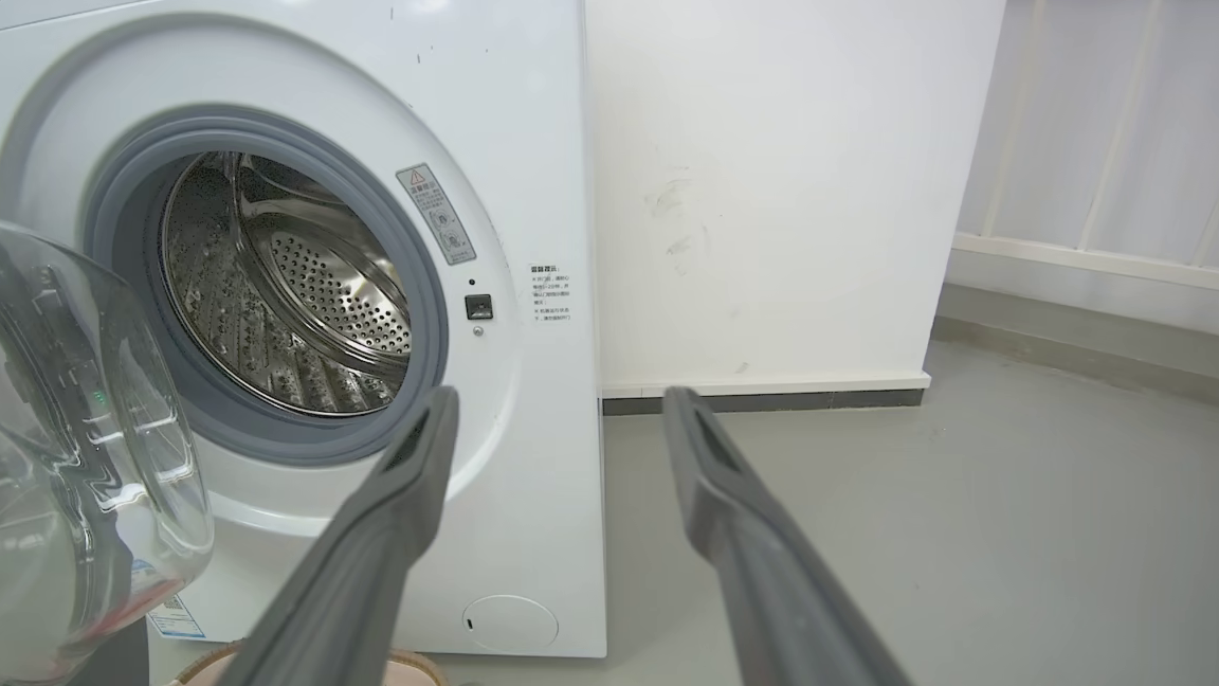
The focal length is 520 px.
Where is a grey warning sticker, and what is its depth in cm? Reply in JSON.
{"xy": [416, 178], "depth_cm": 40.3}
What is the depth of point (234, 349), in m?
0.740
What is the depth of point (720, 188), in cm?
92.8
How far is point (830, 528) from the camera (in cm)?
82.6
